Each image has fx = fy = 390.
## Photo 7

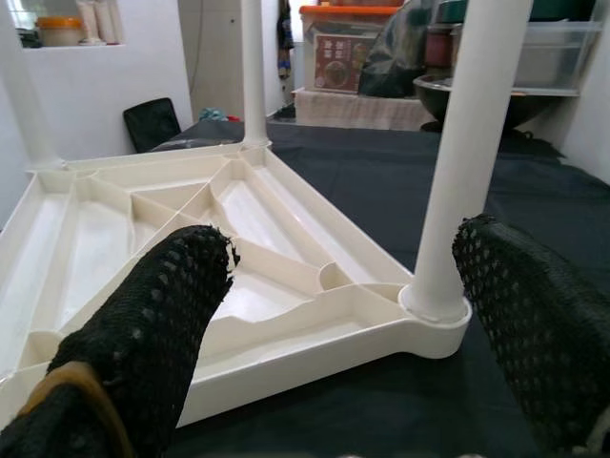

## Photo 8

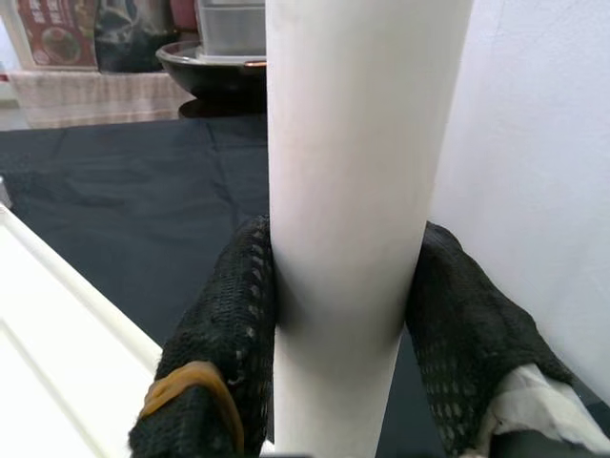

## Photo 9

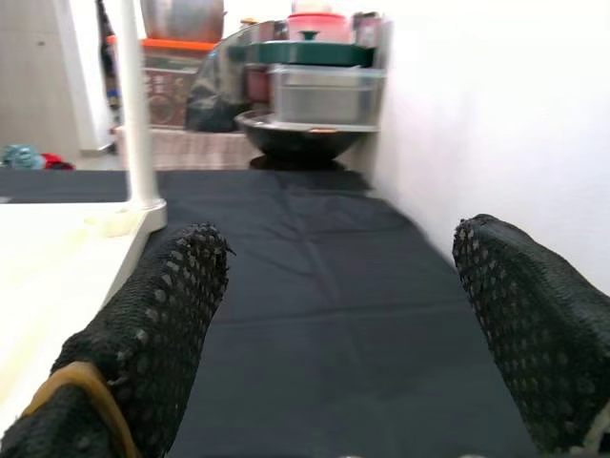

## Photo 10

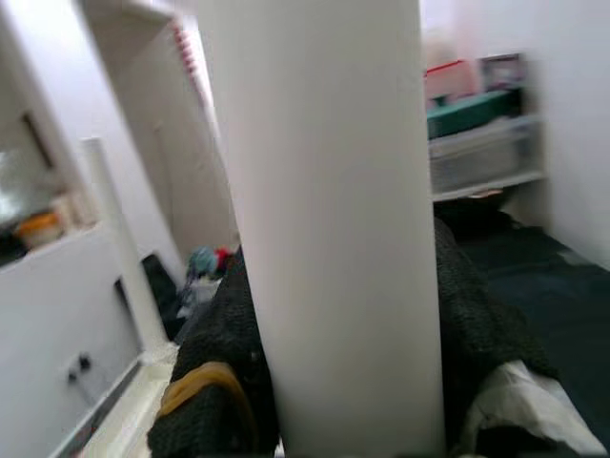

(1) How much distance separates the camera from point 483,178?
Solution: 87.5 cm.
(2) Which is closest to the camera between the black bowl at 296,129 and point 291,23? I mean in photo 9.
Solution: The black bowl at 296,129.
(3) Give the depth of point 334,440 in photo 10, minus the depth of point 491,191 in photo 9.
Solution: -45.2 cm.
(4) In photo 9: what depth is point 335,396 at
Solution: 32.2 cm.
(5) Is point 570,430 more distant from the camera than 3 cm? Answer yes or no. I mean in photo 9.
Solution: Yes.
